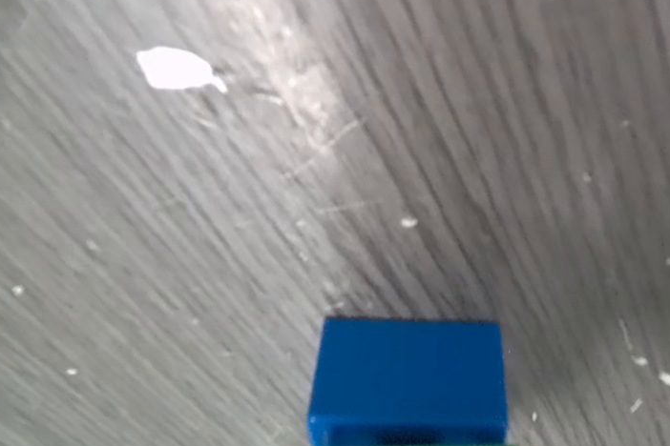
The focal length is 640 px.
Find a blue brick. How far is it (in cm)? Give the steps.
Position in the image: (408, 377)
Edges: (314, 383), (504, 378)
Span in pixels = √((504 - 314)² + (383 - 378)²) = 190 px
True span ≈ 3.1 cm
Distance = focal length · true span / span in pixels = 640 · 3.1 / 190 = 10.4 cm
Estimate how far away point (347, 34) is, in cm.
8.1
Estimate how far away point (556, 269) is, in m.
0.104
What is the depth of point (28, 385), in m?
0.128
